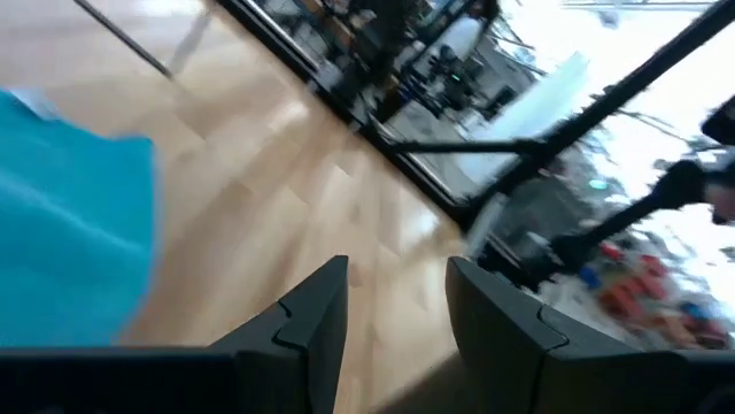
The depth of point 285,53 is 69.6 cm.
Between point 131,332 and point 564,138, the lens is nearest to point 131,332.
Point 206,319 sits 23.0 cm from the camera.
Of point 394,311 and point 137,245, the one in front from the camera's view is point 137,245.
Point 372,313 has a depth from the camera of 36.3 cm.
The distance separating point 206,319 and point 131,332 is roughly 4.3 cm.
